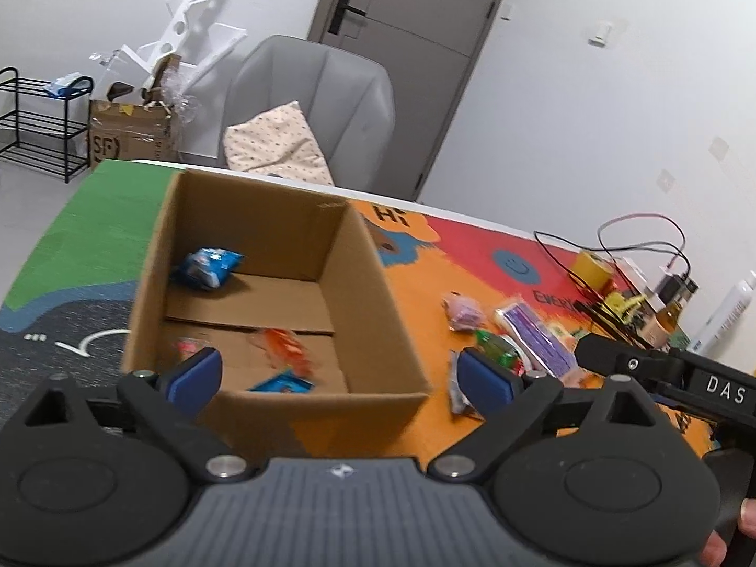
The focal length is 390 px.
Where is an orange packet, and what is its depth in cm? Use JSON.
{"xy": [282, 347], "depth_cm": 27.9}
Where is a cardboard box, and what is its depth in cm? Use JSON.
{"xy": [266, 286], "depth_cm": 36.4}
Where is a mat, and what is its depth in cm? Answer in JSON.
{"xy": [83, 224], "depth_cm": 35.7}
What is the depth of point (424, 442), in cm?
28.3
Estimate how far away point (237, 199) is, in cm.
32.4
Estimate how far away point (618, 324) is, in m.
0.523
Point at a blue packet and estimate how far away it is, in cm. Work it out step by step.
Location: (206, 268)
Edges: (192, 287), (221, 248)
Span in pixels = sqrt((221 - 192)^2 + (287 - 248)^2) = 49 px
True span: about 4.2 cm
Distance = focal length * true span / span in pixels = 390 * 4.2 / 49 = 33.4 cm
